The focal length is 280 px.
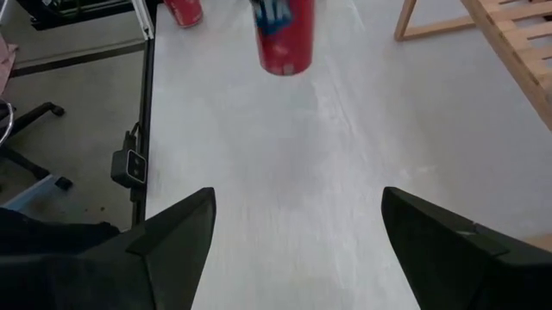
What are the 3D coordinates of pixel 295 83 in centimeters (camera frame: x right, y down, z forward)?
(3.4, -12.4, 49.0)

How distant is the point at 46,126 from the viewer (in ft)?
5.288

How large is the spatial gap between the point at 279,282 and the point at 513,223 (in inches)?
12.14

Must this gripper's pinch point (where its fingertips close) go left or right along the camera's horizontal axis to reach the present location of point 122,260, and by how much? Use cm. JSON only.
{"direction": "left", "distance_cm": 4.0}

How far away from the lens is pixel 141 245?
0.203ft

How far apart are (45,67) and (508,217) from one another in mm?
2415

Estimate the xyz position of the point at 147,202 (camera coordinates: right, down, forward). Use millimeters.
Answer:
(-196, 73, 425)

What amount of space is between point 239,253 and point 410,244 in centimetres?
32.0

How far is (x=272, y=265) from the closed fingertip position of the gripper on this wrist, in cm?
28.6

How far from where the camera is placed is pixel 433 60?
47.7 centimetres

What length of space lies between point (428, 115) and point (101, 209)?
1450 millimetres

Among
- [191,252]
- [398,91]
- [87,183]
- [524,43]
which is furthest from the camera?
[87,183]

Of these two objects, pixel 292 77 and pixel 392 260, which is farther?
pixel 292 77

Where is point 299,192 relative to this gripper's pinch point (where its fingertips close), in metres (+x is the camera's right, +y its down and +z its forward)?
(0.024, 0.036, 0.295)

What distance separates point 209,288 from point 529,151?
0.479m

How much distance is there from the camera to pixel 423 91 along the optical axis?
17.83 inches

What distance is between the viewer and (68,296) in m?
0.039

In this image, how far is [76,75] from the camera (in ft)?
5.785

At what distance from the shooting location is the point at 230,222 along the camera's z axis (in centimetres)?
39.7

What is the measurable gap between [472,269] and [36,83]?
2.379 metres

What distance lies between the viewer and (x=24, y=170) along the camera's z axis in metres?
1.463

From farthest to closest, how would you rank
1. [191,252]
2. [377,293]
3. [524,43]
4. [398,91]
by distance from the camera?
[398,91]
[377,293]
[524,43]
[191,252]

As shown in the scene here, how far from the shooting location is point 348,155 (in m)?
0.421

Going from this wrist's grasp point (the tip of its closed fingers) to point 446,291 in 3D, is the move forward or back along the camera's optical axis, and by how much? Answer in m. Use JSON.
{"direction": "back", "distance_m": 0.036}

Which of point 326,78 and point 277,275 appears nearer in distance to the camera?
point 277,275

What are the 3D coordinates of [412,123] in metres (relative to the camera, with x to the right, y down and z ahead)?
(0.211, -0.048, 0.431)

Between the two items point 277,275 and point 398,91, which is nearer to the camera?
point 277,275
